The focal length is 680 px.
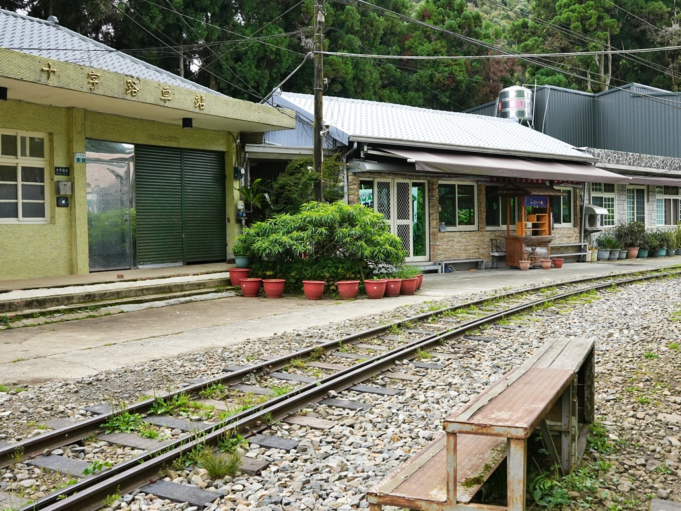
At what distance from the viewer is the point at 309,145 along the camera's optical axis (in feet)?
60.5

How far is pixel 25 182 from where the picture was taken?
12.9m

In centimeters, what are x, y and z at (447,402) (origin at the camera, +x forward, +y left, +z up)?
(604, -96, -131)

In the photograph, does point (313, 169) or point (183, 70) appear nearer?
point (313, 169)

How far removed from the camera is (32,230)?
1288 cm

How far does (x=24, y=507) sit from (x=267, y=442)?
169 cm

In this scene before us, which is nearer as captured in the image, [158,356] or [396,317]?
[158,356]

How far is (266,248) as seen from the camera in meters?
13.5

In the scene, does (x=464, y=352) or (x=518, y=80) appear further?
(x=518, y=80)

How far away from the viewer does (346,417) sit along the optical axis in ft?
18.9

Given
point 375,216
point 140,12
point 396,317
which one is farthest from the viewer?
point 140,12

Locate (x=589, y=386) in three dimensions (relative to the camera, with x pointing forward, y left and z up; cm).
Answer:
(536, -201, -106)

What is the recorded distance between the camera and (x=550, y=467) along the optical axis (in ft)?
14.1

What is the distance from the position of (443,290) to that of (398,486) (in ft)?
36.5

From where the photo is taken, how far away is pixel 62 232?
43.8ft

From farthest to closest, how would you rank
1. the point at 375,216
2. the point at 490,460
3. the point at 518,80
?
the point at 518,80
the point at 375,216
the point at 490,460

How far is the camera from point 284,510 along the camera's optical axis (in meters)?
4.04

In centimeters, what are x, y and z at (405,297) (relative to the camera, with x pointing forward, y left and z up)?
(1336, -129, -82)

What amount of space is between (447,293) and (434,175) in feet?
17.3

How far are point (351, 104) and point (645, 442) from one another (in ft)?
56.9

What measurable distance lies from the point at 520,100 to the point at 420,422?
23738 millimetres

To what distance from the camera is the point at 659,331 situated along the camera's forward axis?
944cm

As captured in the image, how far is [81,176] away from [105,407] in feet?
28.2
